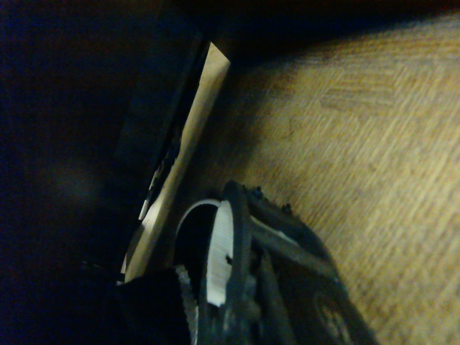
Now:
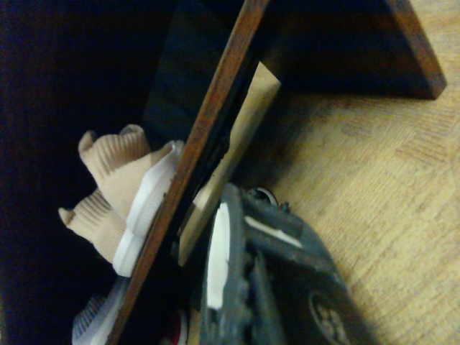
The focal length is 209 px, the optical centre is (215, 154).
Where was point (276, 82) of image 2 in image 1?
[225, 62]
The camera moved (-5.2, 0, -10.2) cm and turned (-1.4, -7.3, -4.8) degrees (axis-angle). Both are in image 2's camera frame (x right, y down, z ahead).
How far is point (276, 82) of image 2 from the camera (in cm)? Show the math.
Match in image 1: (225, 62)
Lens distortion: small
Corrected for the turn = (225, 62) rotated by (1.4, 7.3, 4.8) degrees = (260, 57)
Disparity in y = 57 - 82 = -25 px
Pixels from centre = 57 - 154 = -97 px
Depth = (focal length · move down - pixels from centre · move ahead) / disparity = (209 · 0 - (-97) · (-10.2)) / (-25) = (0 - 989.4) / (-25) = -989.4 / (-25) = 39.6 cm
